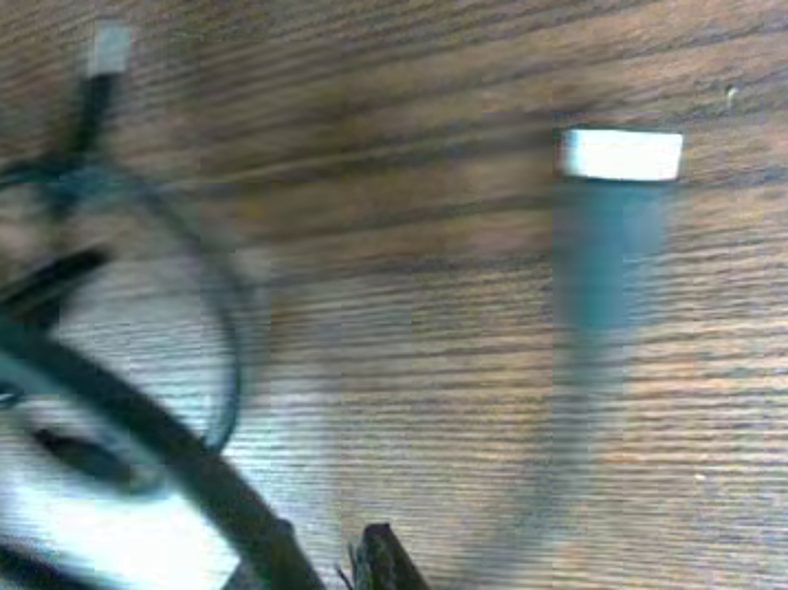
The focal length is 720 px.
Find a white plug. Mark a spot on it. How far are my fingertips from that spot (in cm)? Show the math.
Where the fingertips would meet: pixel (333, 559), depth ~ 9.5 cm
White plug: pixel (619, 153), depth ~ 10.9 cm
Ahead = object depth - fingertip depth = 10.9 - 9.5 = 1.4 cm
Right of the fingertips ~ 4.4 cm
Down from the fingertips ~ -5.7 cm
Straight-line distance = sqrt(ahead**2 + right**2 + down**2) = sqrt(1.4**2 + 4.4**2 + (-5.7)**2) = 7.3 cm
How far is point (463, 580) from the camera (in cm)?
13.9
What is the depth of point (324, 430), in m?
0.15
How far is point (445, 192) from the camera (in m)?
0.12
